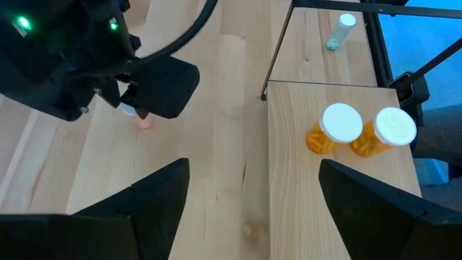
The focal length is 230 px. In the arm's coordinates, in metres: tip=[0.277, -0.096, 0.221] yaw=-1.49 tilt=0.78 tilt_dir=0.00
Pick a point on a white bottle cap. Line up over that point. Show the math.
White bottle cap: at (341, 121)
Spot straight below the gripper: (227, 216)
Error right in the image ≈ 0.118 m
Error up in the image ≈ 0.089 m
Image right, in the arm's axes = (cos(yaw), sin(yaw)) = (cos(-1.49), sin(-1.49)) = (0.081, -0.997)
Image up, in the arm's axes = (-sin(yaw), cos(yaw)) = (0.997, 0.081)
Move = error right × image right + error up × image up = 0.118 × (0.081, -0.997) + 0.089 × (0.997, 0.081) = (0.098, -0.110) m
New position = tip + move = (0.277, -0.096) + (0.098, -0.110) = (0.375, -0.206) m
Distance to move = √(0.098² + (-0.110)²) = 0.147 m
Lined up already (within 0.02 m)? 0.147 ≥ 0.02, so no
